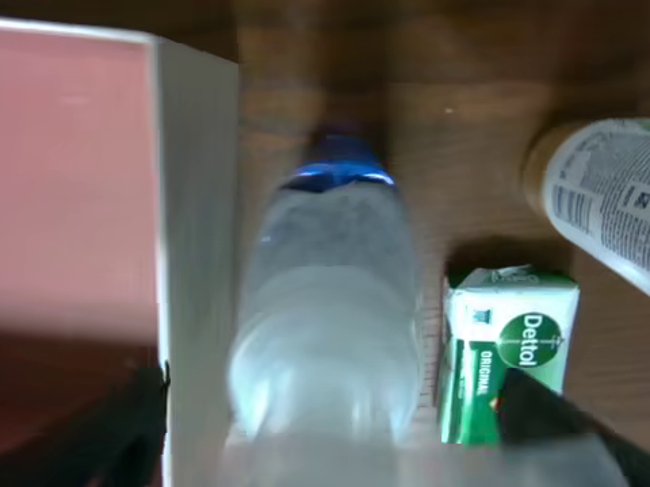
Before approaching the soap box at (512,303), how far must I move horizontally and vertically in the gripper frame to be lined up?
Move the gripper 0.078m to the right and 0.031m down.

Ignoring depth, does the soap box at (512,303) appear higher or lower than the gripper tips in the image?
The soap box at (512,303) is higher in the image.

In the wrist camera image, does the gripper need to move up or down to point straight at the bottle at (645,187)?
Up, in the image.

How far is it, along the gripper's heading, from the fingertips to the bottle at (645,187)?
Approximately 0.042m.

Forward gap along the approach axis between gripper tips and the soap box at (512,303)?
Roughly 0.089m.

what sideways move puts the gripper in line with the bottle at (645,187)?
I'd say 0.085m to the right.

